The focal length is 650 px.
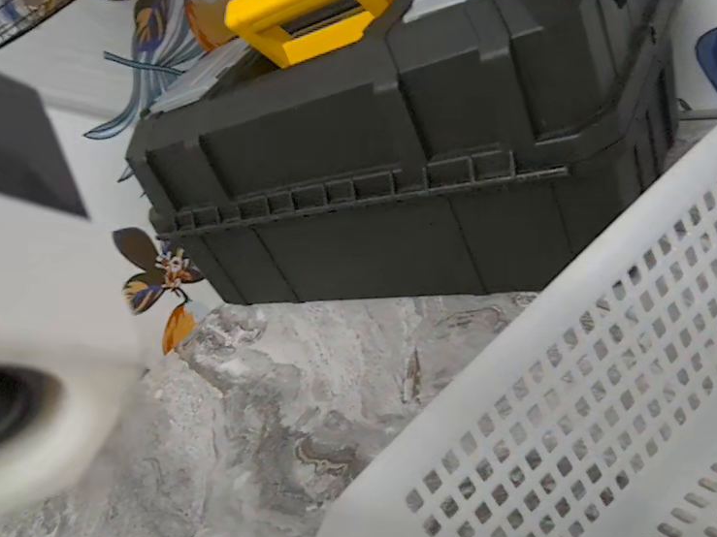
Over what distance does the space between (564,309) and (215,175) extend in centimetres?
32.2

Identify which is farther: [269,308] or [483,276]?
[269,308]

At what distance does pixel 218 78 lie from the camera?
0.546m

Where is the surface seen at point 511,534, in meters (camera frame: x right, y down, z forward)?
(0.066, 0.108, 0.272)

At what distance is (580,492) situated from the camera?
291 millimetres

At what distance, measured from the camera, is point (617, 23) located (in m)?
0.397

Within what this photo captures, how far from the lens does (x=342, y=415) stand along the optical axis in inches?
17.67

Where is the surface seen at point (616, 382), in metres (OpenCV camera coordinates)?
(0.118, 0.050, 0.298)

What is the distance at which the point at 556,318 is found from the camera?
0.282 metres

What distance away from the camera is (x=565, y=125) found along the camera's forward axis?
0.380 meters

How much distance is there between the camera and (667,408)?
1.013 ft

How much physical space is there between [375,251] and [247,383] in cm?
14.9

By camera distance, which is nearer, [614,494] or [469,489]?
[469,489]

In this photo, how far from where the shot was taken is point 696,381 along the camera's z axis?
0.316 metres

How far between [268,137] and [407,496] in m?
0.297

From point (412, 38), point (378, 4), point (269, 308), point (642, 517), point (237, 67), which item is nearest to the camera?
point (642, 517)

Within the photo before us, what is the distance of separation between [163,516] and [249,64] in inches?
12.83

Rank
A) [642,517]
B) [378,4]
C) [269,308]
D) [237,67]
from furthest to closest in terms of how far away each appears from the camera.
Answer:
[269,308] → [237,67] → [378,4] → [642,517]

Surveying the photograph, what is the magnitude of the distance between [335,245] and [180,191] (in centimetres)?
14.5

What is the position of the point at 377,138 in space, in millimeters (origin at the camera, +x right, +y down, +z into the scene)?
(12, -76, 439)

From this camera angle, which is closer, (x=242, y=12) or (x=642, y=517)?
(x=642, y=517)

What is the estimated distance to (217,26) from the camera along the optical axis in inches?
28.29

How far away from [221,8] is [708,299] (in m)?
0.575
